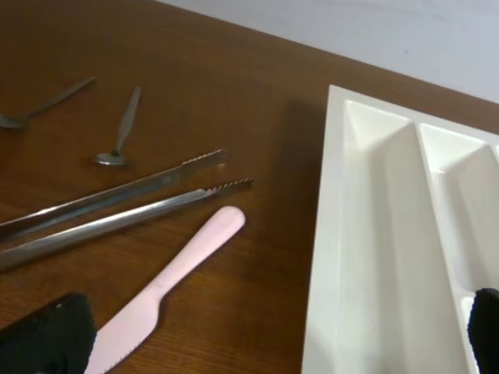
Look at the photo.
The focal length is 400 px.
To be horizontally centred in the wrist-camera photo, does the pink knife near (126, 330) need to move right or left?
A: right
B: left
Answer:
A
Can you tell me whether the gripper should move up or down in the image to get away from the pink knife near (126, 330)?
A: up
B: down
Answer:
A
